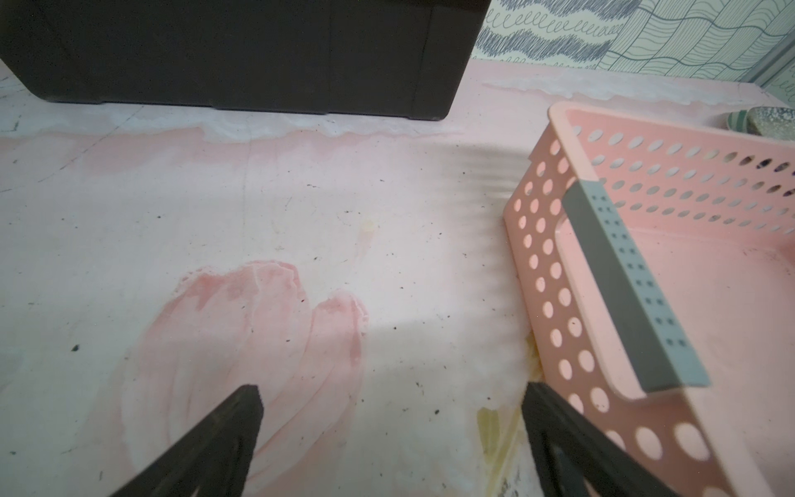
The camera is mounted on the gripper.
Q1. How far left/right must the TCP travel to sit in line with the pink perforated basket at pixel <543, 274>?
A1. 8.8 centimeters to the right

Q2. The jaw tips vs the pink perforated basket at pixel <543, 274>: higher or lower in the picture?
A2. Lower

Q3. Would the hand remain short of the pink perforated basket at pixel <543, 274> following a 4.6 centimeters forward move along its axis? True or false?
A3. True

